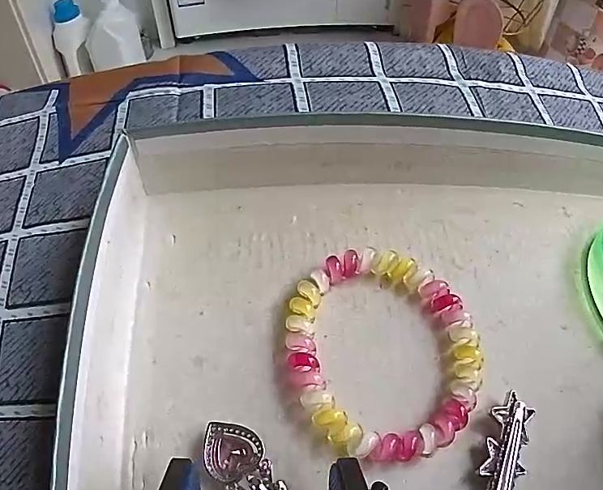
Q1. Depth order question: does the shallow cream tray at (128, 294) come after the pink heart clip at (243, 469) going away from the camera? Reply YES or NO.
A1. YES

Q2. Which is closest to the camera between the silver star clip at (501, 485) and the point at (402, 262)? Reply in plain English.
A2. The silver star clip at (501, 485).

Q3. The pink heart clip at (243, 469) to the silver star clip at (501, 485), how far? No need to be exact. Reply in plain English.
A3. It's about 8 cm.

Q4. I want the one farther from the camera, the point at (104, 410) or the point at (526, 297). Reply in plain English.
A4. The point at (526, 297) is farther.

